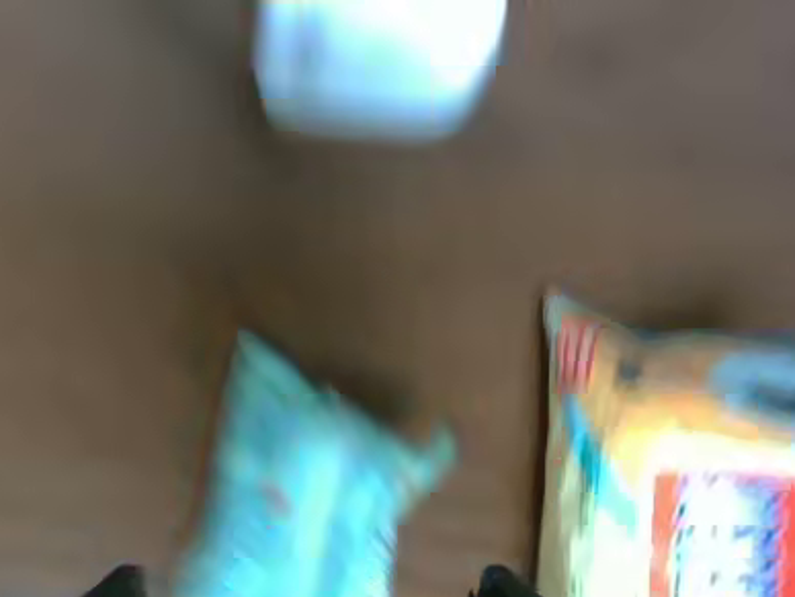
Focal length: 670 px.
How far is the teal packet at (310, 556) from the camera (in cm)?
20.1
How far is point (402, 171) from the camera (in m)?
0.268
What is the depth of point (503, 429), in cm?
25.7
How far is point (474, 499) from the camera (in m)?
0.249
